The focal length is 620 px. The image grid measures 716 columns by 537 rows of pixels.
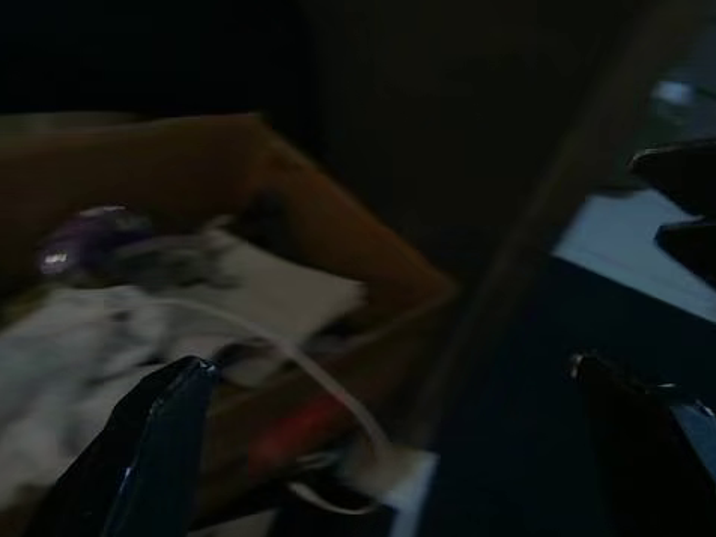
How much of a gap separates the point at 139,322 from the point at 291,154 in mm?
272

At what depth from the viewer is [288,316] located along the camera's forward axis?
51.6 cm

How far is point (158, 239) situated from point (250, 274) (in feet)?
0.309

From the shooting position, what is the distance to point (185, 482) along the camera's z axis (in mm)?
91

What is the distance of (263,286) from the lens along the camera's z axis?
548 mm

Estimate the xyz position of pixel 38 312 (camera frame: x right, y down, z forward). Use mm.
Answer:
(-209, 28, 400)

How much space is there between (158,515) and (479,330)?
831 mm

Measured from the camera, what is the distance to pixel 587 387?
0.356ft

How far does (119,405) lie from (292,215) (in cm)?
56.6

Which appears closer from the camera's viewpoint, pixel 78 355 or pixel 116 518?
pixel 116 518

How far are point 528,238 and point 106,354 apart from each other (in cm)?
55.1

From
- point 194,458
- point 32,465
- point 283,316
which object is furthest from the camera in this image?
point 283,316

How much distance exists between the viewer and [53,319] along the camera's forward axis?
39.0 cm

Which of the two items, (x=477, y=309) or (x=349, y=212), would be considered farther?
(x=477, y=309)

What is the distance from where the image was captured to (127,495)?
7.2 centimetres

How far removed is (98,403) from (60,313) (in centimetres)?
7.2

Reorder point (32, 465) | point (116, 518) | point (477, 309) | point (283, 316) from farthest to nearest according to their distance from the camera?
point (477, 309)
point (283, 316)
point (32, 465)
point (116, 518)

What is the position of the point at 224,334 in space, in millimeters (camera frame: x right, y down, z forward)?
(-98, 49, 453)

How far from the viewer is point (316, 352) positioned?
1.597ft

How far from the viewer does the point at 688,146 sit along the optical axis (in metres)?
0.224

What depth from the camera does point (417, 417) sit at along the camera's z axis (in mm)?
1000

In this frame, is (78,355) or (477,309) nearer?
(78,355)

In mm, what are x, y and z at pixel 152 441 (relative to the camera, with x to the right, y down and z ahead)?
(-27, 23, 80)
